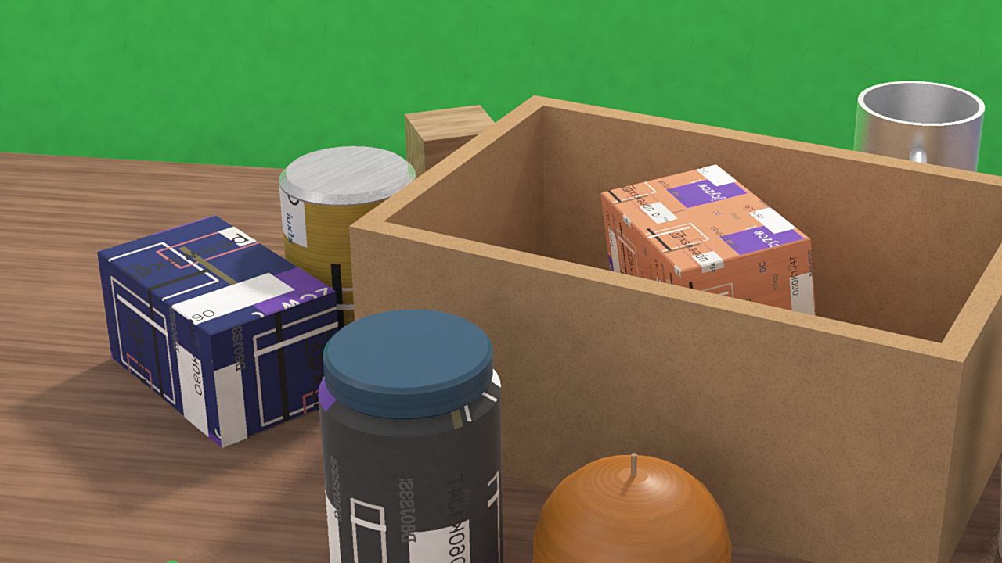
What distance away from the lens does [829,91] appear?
1336 millimetres

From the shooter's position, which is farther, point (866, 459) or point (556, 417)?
point (556, 417)

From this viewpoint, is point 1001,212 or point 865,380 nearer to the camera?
point 865,380

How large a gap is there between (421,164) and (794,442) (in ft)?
1.318

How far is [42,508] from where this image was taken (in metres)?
0.816

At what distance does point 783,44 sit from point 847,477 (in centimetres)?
64.9

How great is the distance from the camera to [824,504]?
0.753 m

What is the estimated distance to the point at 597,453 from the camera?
80.3cm

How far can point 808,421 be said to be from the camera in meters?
0.739

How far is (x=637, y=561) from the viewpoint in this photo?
67.2 centimetres

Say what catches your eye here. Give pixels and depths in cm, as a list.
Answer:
- jar (412,441): 67.4 cm

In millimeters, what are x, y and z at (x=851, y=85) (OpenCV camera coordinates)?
(279, -156, 1331)

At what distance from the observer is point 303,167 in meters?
0.909

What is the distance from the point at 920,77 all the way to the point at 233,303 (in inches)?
26.66

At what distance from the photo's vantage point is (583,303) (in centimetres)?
77.0

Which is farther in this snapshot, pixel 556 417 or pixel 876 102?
pixel 876 102

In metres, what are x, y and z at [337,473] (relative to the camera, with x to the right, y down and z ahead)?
(-0.068, 0.080, 0.698)

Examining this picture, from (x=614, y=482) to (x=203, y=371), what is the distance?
25.6cm
